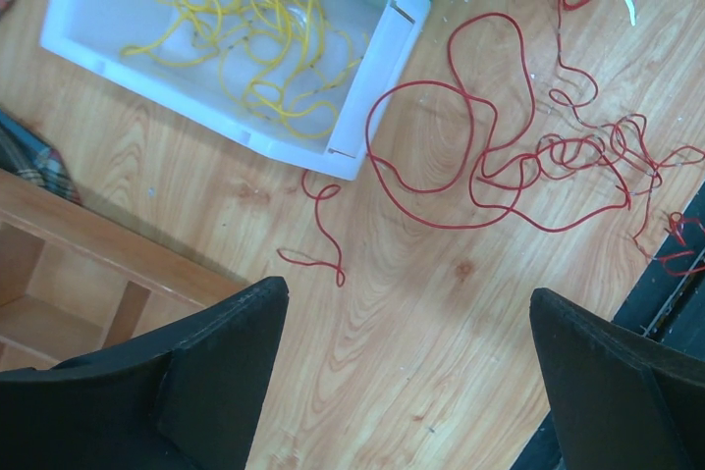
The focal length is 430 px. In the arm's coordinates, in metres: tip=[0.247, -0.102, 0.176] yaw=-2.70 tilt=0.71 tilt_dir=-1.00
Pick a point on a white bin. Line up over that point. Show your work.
White bin: pixel (90, 26)
Spot straight below the gripper: (434, 227)
Error right in the picture ≈ -0.198 m
Error up in the picture ≈ 0.120 m
Picture right, in the arm's axes = (cos(yaw), sin(yaw)) = (cos(-2.70), sin(-2.70)) = (-0.904, -0.427)
Picture up, in the arm's axes = (-sin(yaw), cos(yaw)) = (0.427, -0.904)
Move = error right × picture right + error up × picture up = -0.198 × (-0.904, -0.427) + 0.120 × (0.427, -0.904) = (0.230, -0.024) m
New position = tip + move = (0.247, -0.102) + (0.230, -0.024) = (0.477, -0.126) m
Distance to move = √(0.230² + (-0.024)²) = 0.231 m
Lined up to begin with (within 0.02 m)? 0.231 ≥ 0.02, so no
